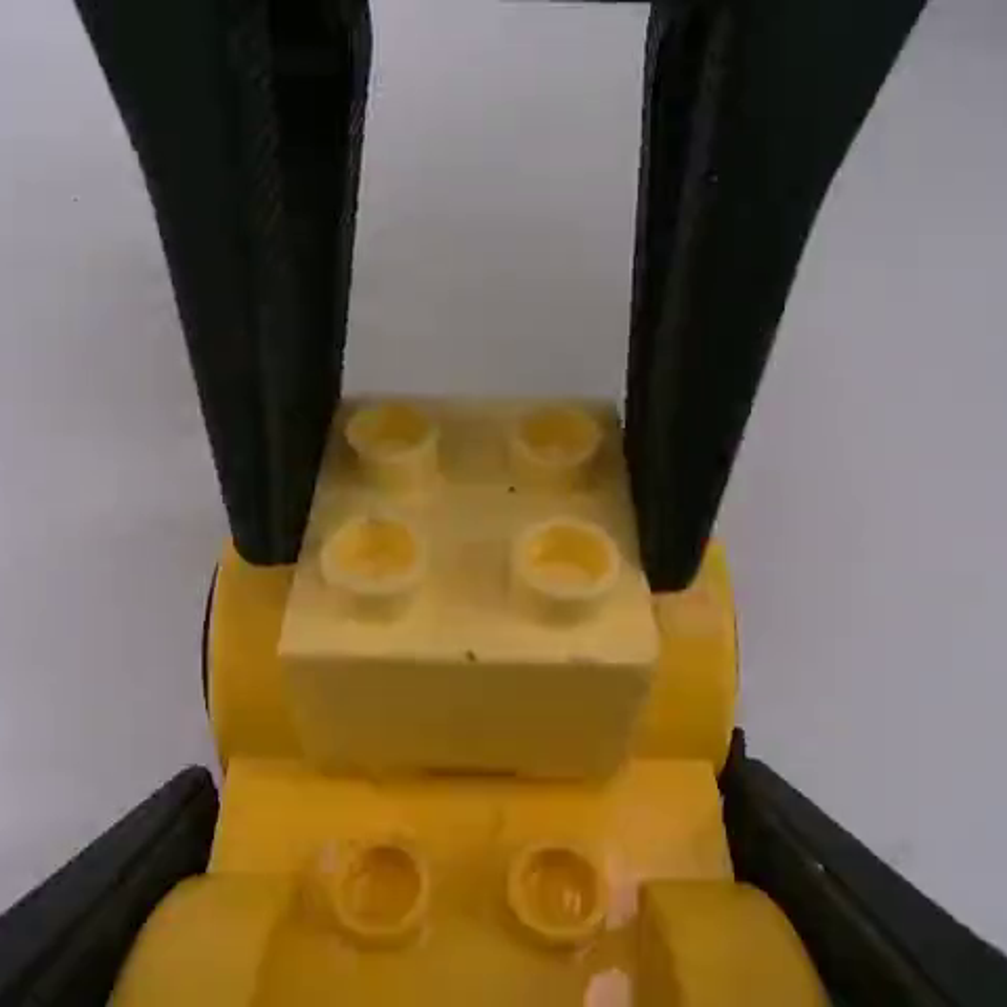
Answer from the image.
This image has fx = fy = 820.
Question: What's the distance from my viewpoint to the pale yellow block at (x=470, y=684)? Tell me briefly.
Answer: Somewhere near 6.9 centimeters.

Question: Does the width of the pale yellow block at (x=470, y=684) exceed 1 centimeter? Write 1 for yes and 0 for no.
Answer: 1

